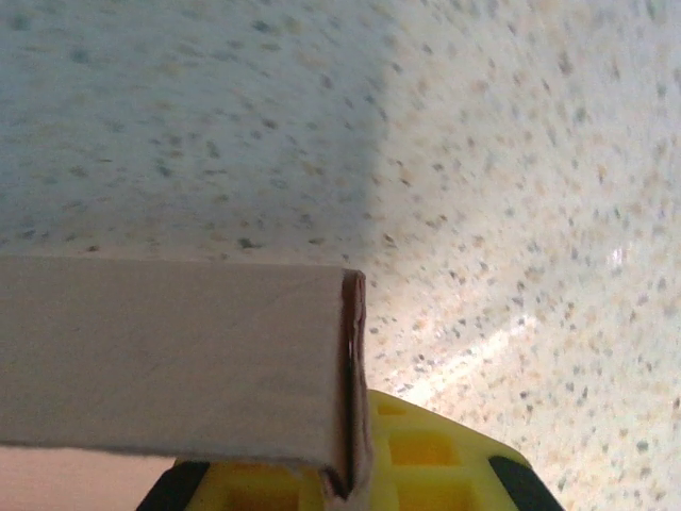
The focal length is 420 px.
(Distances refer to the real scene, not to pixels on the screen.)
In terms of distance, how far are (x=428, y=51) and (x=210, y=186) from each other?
0.230 feet

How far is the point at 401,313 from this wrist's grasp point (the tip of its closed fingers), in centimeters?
4.2

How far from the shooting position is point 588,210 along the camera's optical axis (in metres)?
0.116

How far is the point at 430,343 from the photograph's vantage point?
5.10 inches

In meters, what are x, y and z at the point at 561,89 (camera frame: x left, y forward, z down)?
(-0.058, 0.108, -0.045)

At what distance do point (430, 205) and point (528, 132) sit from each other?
32 mm

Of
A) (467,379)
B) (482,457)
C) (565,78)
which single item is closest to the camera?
(482,457)

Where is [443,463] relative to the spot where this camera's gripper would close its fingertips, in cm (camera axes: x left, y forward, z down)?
(-1.5, -2.5, -0.1)

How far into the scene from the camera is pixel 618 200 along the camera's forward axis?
115mm

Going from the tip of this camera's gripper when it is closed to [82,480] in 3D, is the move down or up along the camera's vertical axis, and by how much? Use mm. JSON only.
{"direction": "down", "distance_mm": 41}

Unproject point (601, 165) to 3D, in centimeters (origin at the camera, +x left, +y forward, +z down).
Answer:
(-7.1, 11.3, -2.6)

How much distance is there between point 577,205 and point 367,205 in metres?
0.059

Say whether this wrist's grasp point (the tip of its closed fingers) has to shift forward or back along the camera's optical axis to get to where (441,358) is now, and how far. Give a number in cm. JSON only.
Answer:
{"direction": "forward", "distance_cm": 3.8}

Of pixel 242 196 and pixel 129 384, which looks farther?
pixel 242 196

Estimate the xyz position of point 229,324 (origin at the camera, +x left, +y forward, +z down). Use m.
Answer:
(0.021, 0.078, 0.012)

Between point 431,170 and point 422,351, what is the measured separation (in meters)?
0.056

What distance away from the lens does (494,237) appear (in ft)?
0.393

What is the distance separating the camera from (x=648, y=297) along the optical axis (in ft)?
0.400

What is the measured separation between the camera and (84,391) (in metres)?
0.062

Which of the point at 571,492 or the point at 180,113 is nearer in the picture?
the point at 180,113

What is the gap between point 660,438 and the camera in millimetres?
133

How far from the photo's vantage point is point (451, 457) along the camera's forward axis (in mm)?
65

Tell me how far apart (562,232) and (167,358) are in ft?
0.351

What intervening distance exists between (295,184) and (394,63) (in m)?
0.042

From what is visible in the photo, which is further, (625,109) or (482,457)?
(625,109)

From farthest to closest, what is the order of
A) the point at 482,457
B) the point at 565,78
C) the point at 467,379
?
the point at 467,379
the point at 565,78
the point at 482,457

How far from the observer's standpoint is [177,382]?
0.064m
